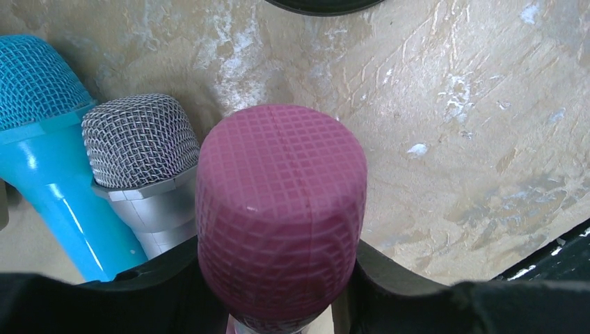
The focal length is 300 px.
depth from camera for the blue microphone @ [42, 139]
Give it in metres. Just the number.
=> 0.115
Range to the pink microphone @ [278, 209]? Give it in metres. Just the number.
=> 0.073
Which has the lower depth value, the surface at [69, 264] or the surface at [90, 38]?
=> surface at [90, 38]
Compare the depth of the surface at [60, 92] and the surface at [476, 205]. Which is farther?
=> surface at [476, 205]
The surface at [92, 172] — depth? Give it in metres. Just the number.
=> 0.133
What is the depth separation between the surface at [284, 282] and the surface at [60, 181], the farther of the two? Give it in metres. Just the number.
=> 0.047
